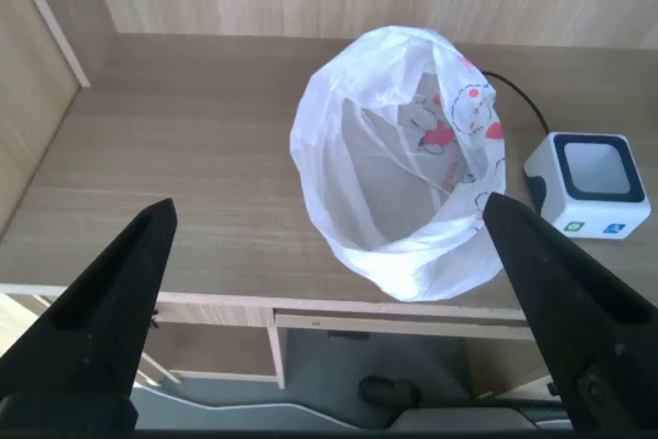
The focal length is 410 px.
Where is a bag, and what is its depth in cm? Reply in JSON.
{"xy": [397, 145], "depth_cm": 54.5}
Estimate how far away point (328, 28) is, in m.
0.671
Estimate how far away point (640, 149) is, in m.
0.547
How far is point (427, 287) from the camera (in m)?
0.402
